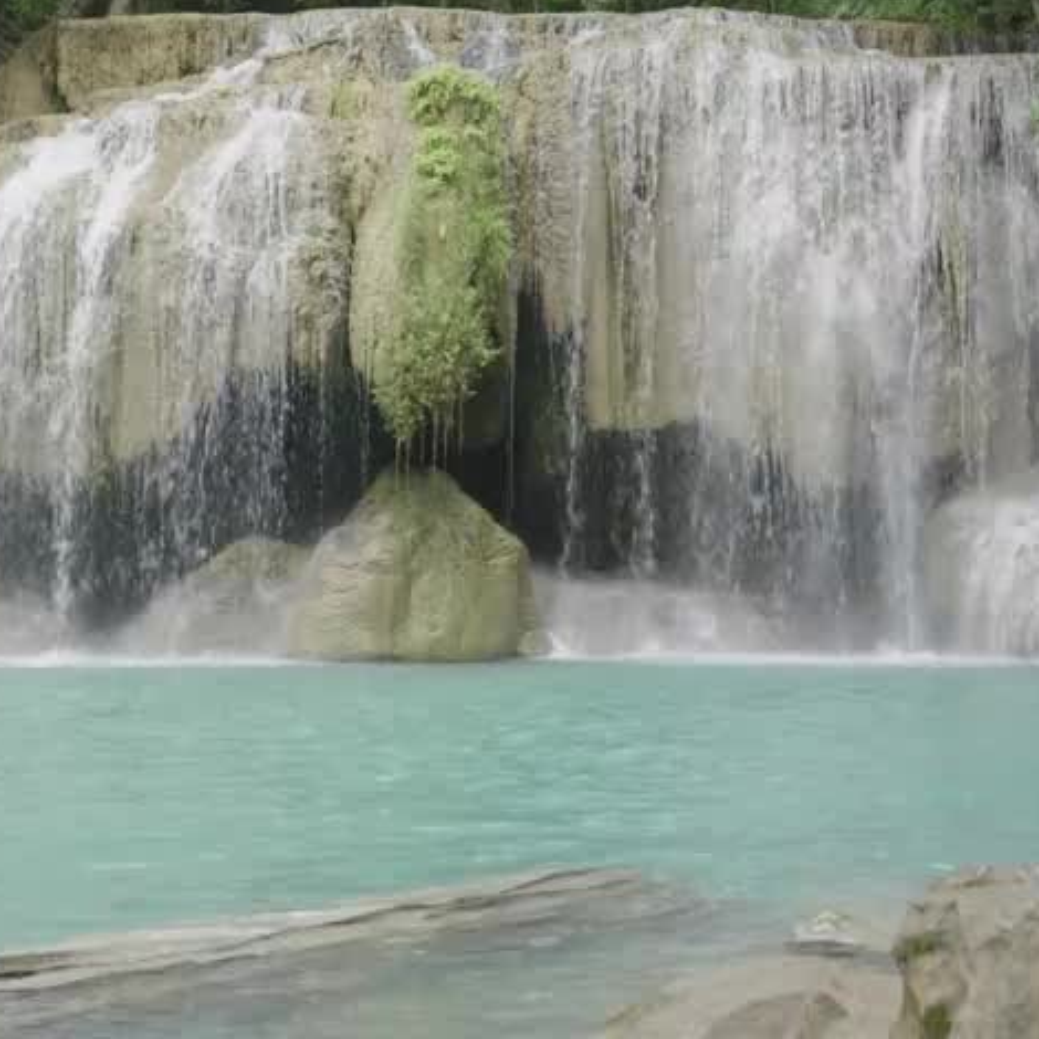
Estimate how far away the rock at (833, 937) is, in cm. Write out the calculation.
Edges: (788, 937), (881, 948)
Real span ≈ 20.6 cm
Span in the image = √((881 − 788)² + (948 − 937)²) = 94 px
Focal length ≈ 1990 px
Depth = focal length × real span ÷ span in the image = 1990 × 20.6 ÷ 94 = 436.1 cm
